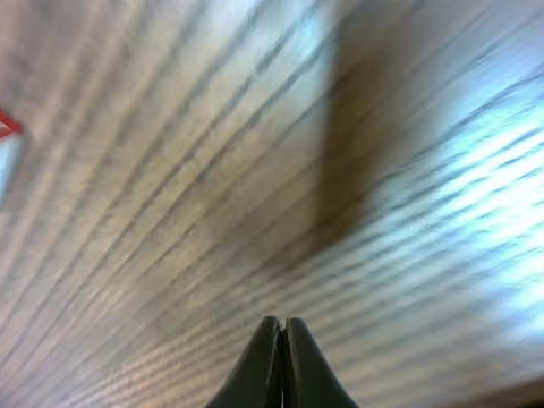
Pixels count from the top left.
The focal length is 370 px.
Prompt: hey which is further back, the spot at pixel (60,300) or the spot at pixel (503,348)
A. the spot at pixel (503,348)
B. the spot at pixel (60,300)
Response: B

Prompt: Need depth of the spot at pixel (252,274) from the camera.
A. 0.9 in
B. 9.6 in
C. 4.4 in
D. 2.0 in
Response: C

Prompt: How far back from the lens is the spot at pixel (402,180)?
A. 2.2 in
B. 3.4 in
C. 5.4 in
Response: B

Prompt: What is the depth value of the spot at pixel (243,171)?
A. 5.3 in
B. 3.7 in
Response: B

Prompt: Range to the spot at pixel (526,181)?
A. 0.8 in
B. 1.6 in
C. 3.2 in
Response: C

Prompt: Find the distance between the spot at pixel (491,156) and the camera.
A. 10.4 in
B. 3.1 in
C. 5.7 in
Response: B

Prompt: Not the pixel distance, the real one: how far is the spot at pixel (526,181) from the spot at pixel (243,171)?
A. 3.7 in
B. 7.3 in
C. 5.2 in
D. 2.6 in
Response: D

